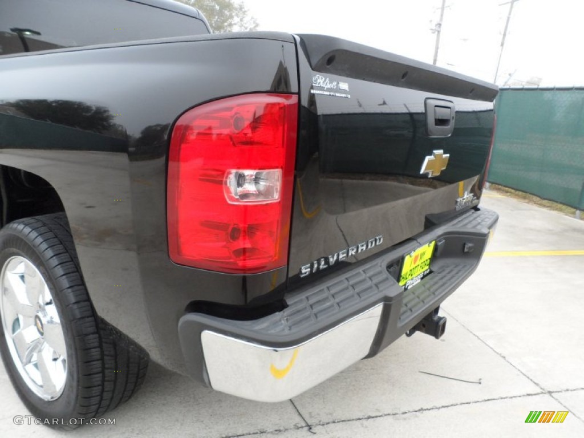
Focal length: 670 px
(1) Depth reading at the chrome rear bumper at pixel x=330, y=319? Report lengths in metres. Reply in plain English.
Solution: The chrome rear bumper at pixel x=330, y=319 sits about 2.12 meters away.
(2) Depth reading at the yellow dealer license plate? Report lengths in metres. Reply in plain English.
Solution: The yellow dealer license plate sits about 2.77 meters away.
(3) Depth reading at the tail light lens at pixel x=234, y=183? Report lengths in metres. Reply in plain English.
Solution: The tail light lens at pixel x=234, y=183 sits about 1.99 meters away.
(4) Depth reading at the truck tailgate? Report lengths in metres. Reply in plain English.
Solution: The truck tailgate sits about 2.38 meters away.
(5) Depth reading at the surface at x=252, y=266? Report lengths in metres. Reply in plain English.
Solution: The surface at x=252, y=266 sits about 2.06 meters away.
(6) Depth reading at the surface at x=3, y=239? Report lengths in metres. Reply in plain English.
Solution: The surface at x=3, y=239 sits about 2.55 meters away.
(7) Say the depth of the surface at x=135, y=309. Report lengths in metres. Reply in plain English.
Solution: It's about 2.20 meters away.
